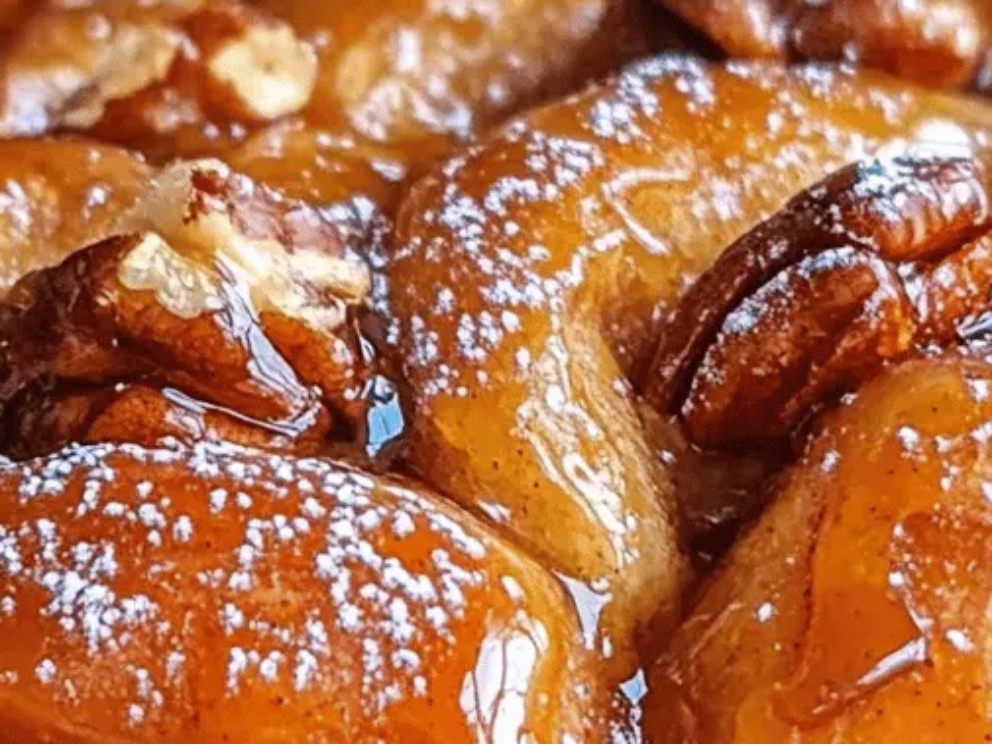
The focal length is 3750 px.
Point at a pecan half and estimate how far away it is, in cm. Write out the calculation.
Pixel: (835, 295)
Edges: (653, 401), (991, 205)
Size in pixels = √((991 − 653)² + (401 − 205)²) = 391 px
True size ≈ 3.1 cm
Distance from the camera = focal length × true size / size in pixels = 3750 × 3.1 / 391 = 29.7 cm
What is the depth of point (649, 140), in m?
0.309
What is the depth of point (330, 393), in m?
0.294
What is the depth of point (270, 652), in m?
0.270
